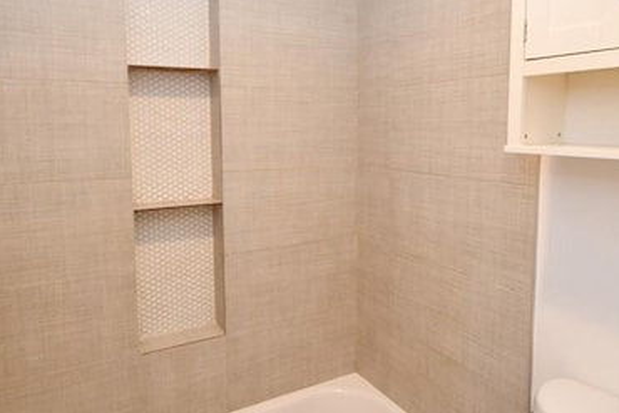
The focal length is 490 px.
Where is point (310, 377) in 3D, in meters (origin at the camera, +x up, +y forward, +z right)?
(-0.66, 1.92, 0.01)

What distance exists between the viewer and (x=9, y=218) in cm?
136

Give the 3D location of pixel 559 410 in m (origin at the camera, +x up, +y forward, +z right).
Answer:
(-0.45, 1.08, 0.55)

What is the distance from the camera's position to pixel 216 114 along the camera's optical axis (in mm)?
1647

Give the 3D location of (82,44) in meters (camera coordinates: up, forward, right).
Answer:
(0.46, 1.37, -0.64)

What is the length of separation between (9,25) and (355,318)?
1.52 m

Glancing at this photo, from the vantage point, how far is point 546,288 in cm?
124

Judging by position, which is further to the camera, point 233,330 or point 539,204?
point 233,330

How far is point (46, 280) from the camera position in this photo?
1429 millimetres

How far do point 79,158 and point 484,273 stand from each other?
1.21 m

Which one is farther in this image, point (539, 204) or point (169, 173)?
point (169, 173)

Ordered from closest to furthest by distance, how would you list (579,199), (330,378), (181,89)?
1. (579,199)
2. (181,89)
3. (330,378)

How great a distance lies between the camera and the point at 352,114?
1.81 metres

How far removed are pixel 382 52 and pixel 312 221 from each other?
0.66 metres

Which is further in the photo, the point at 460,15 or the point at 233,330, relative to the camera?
the point at 233,330

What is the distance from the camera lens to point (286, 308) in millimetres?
1820

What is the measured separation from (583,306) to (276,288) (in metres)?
0.99

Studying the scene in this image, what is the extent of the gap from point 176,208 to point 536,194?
1.13 meters

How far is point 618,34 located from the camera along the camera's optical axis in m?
0.88

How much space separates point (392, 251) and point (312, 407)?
683 millimetres

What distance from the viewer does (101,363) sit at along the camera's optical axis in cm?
154

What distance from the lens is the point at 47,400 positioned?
4.89 ft

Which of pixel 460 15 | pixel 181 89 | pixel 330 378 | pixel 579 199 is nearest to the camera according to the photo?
pixel 579 199
